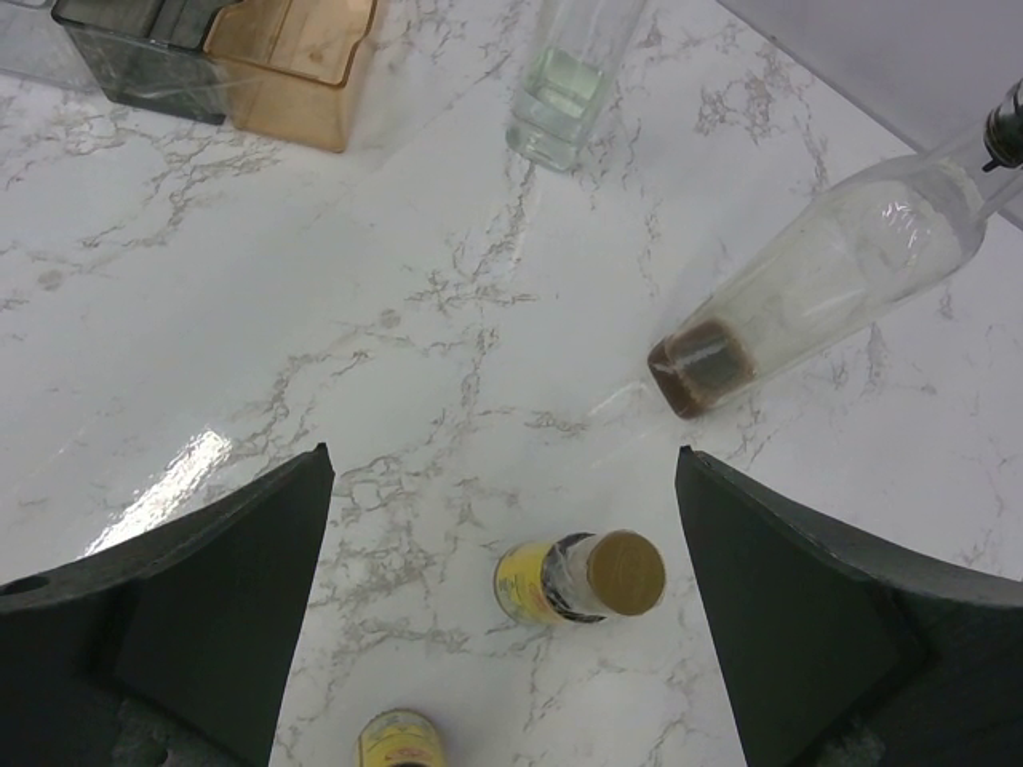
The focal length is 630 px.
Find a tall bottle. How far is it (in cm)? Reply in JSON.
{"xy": [900, 224], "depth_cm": 23.0}
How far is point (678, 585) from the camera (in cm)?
37.2
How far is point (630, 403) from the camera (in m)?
0.403
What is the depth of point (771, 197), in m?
0.484
